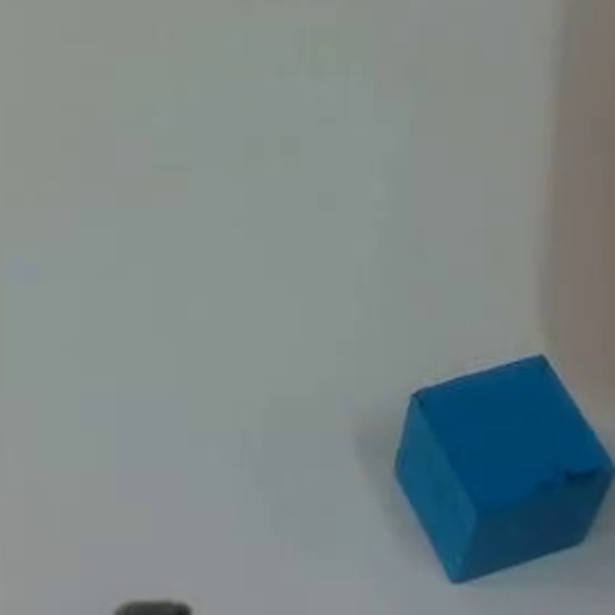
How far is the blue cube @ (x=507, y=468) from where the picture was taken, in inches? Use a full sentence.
The camera sees the blue cube @ (x=507, y=468) at a depth of 17.4 inches.
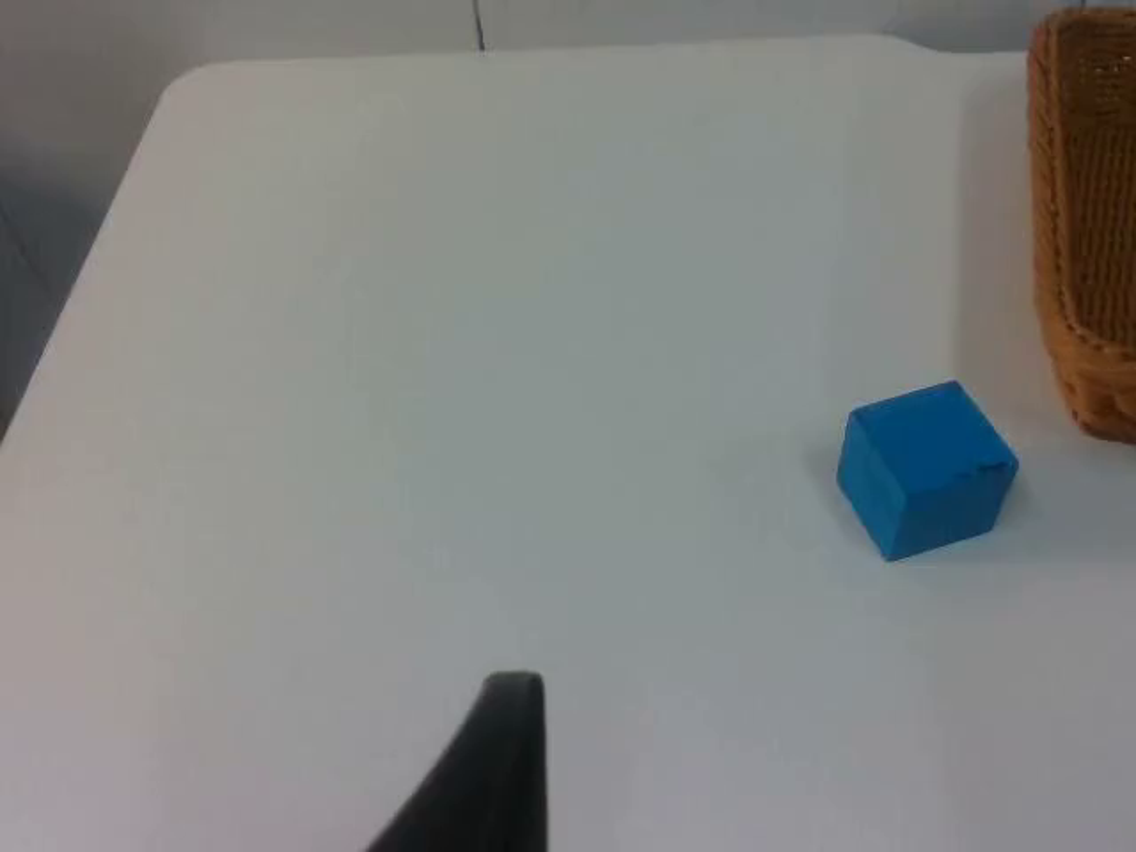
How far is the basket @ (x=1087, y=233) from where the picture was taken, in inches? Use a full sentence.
The camera sees the basket @ (x=1087, y=233) at a depth of 22.6 inches.
